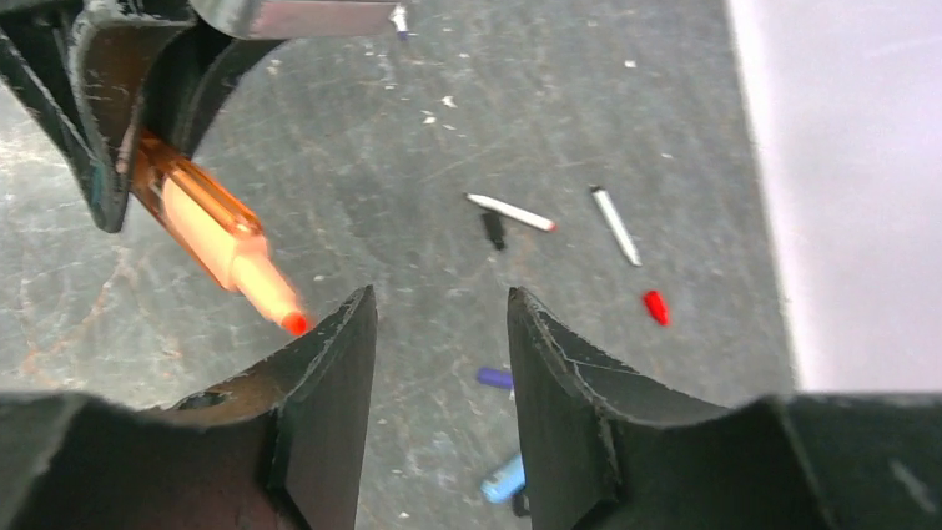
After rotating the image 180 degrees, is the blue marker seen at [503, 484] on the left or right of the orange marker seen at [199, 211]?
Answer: Left
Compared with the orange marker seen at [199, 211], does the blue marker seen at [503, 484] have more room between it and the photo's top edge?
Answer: Yes
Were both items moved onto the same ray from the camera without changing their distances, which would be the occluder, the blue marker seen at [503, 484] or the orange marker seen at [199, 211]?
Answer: The orange marker
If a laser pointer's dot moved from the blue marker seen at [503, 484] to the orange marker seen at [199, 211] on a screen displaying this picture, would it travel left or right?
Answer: Left
